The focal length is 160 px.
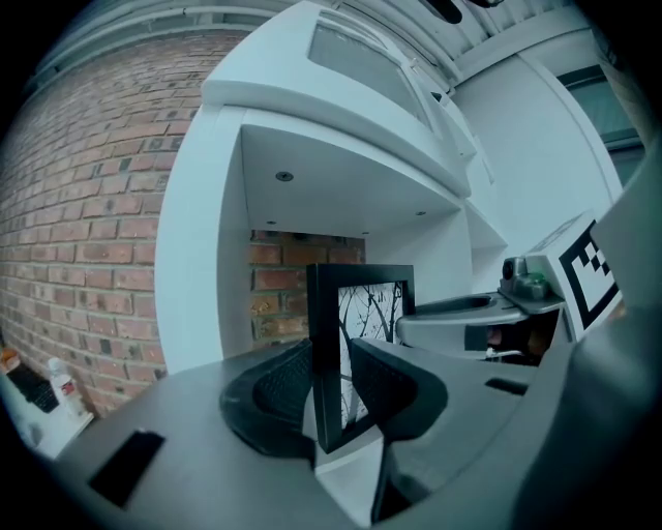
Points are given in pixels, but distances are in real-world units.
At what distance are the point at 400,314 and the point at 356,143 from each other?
0.493 ft

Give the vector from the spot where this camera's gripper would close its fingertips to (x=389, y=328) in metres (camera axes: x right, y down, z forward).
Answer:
(0.043, 0.005, 0.020)

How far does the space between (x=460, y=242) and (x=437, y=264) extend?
4.8cm

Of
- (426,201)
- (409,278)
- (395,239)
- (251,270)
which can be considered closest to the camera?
(409,278)

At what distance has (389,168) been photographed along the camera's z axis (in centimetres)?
10.9

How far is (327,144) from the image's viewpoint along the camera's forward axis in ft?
0.28

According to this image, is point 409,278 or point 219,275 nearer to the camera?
point 219,275

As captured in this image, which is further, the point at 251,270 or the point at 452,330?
the point at 251,270

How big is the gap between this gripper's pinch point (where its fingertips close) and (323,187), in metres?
0.13

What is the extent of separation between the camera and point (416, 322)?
116 mm

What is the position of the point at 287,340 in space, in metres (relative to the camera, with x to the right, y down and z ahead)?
(-0.117, 0.194, 0.366)

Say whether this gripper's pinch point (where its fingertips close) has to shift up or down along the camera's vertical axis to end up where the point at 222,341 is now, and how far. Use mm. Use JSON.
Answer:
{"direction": "up", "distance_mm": 17}

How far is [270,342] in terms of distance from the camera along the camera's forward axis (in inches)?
13.70

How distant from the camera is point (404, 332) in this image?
0.413 feet

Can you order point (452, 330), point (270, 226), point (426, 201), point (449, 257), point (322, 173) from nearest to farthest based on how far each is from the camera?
1. point (452, 330)
2. point (322, 173)
3. point (426, 201)
4. point (449, 257)
5. point (270, 226)

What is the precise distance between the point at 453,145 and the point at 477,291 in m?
0.82

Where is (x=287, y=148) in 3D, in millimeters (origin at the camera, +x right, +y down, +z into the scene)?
(-30, -75, 86)

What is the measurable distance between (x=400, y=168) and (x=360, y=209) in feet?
0.27

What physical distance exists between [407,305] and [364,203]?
4.85 inches

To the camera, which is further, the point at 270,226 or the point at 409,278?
the point at 270,226

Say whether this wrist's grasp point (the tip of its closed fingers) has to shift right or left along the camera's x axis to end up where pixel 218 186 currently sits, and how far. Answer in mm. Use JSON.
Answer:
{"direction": "left", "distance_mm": 60}

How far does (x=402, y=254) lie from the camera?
27.4cm

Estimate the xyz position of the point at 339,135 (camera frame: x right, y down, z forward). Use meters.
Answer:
(0.005, -0.088, 0.089)

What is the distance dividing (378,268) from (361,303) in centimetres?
3.1

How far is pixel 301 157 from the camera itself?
97 mm

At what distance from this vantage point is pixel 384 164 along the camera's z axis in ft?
0.35

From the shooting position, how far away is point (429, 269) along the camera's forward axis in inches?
8.85
